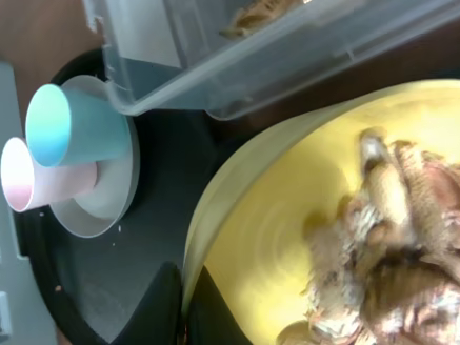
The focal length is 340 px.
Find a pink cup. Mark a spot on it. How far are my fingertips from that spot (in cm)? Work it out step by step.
Where the fingertips would meet: at (181, 279), depth ~ 9.5 cm
Pink cup: at (39, 185), depth ~ 33.9 cm
Forward = object depth - fingertip depth = 33.9 - 9.5 = 24.4 cm
Right of the fingertips ~ -14.2 cm
Down from the fingertips ~ -0.4 cm
Total distance = sqrt(forward**2 + right**2 + down**2) = sqrt(24.4**2 + (-14.2)**2 + (-0.4)**2) = 28.2 cm
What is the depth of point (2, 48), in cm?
59.3
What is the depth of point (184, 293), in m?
0.076
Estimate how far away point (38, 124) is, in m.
0.334
